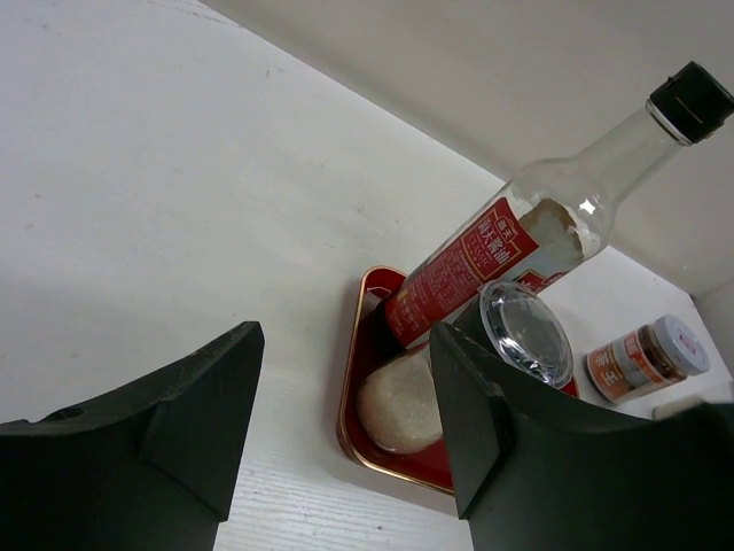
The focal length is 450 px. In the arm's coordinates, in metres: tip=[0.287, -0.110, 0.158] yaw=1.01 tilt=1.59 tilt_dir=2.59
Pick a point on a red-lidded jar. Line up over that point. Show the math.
Red-lidded jar: pixel (656, 356)
Spot straight below the gripper: (211, 460)
Gap right in the picture ~ 0.372 m
Gap up in the picture ~ 0.138 m
Picture right, in the arm's axes = (cos(yaw), sin(yaw)) = (cos(1.01), sin(1.01)) = (0.532, 0.847)
Picture up, in the arm's axes = (-sin(yaw), cos(yaw)) = (-0.847, 0.532)
Move = gap right * picture right + gap up * picture up = 0.372 * (0.532, 0.847) + 0.138 * (-0.847, 0.532) = (0.081, 0.388) m
Target = tip + move = (0.287, -0.110) + (0.081, 0.388) = (0.368, 0.278) m
Distance to move = sqrt(0.081**2 + 0.388**2) = 0.396 m
Lined up already (within 0.02 m)? 0.396 >= 0.02, so no
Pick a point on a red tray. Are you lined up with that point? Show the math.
Red tray: pixel (424, 467)
Spot straight below the gripper: (211, 460)
Gap right in the picture ~ 0.143 m
Gap up in the picture ~ 0.019 m
Picture right, in the arm's axes = (cos(yaw), sin(yaw)) = (cos(1.01), sin(1.01)) = (0.532, 0.847)
Picture up, in the arm's axes = (-sin(yaw), cos(yaw)) = (-0.847, 0.532)
Move = gap right * picture right + gap up * picture up = 0.143 * (0.532, 0.847) + 0.019 * (-0.847, 0.532) = (0.060, 0.131) m
Target = tip + move = (0.287, -0.110) + (0.060, 0.131) = (0.347, 0.021) m
Distance to move = sqrt(0.060**2 + 0.131**2) = 0.144 m
Lined up (within 0.02 m)? 0.144 >= 0.02, so no
